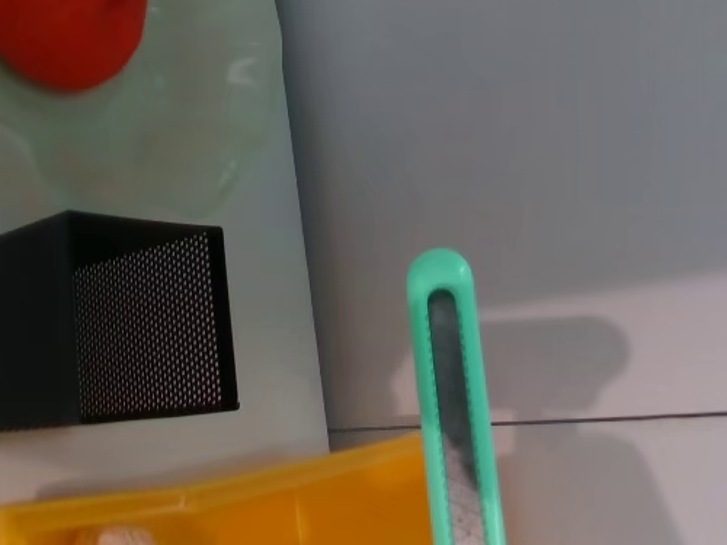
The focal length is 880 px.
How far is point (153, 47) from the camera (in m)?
0.460
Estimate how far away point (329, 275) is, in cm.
55.0
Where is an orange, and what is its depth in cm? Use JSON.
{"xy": [58, 0], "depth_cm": 37.3}
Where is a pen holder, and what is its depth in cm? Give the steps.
Position in the image: (74, 327)
Edge pixels: (61, 214), (80, 423)
Span in the image = √((80 - 61)² + (423 - 214)²) = 210 px
Actual span ≈ 6.9 cm
Depth = focal length × actual span / span in the image = 880 × 6.9 / 210 = 28.9 cm
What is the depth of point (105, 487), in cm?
41.2
